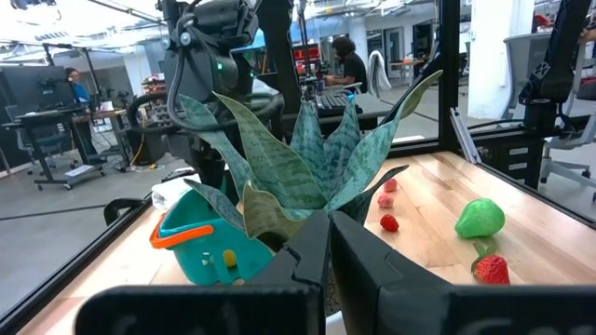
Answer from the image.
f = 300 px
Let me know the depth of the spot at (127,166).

406.2 cm.

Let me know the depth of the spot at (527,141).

74.2 cm.

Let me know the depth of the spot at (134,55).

432.2 cm.

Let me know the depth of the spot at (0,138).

369.3 cm.

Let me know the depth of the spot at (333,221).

9.4 cm.

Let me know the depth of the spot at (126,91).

439.6 cm.

